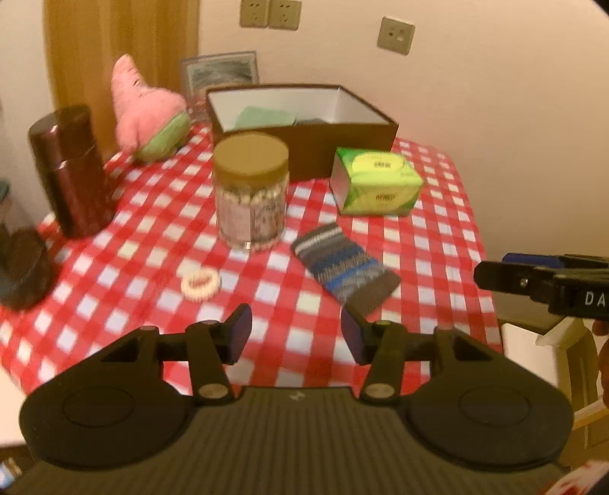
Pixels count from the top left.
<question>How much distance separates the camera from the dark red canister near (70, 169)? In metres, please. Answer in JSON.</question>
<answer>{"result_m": 0.293}</answer>
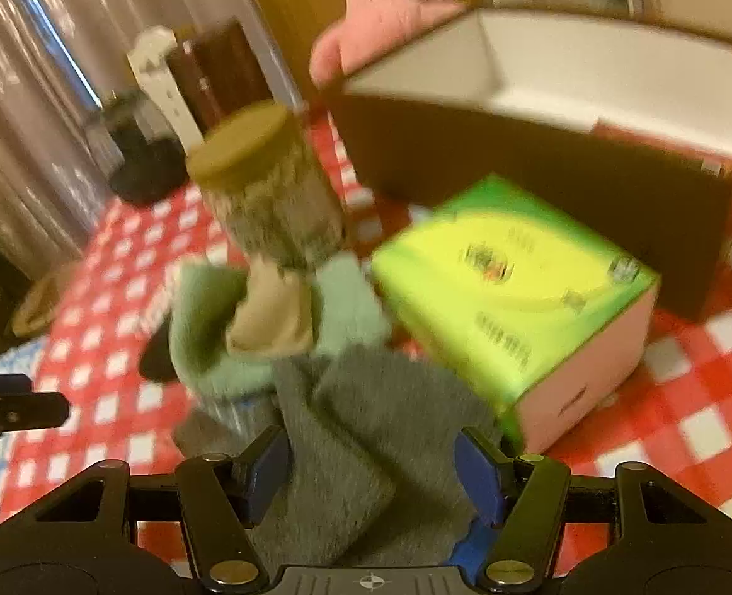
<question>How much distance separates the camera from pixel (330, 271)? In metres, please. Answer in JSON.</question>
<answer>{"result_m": 0.352}</answer>
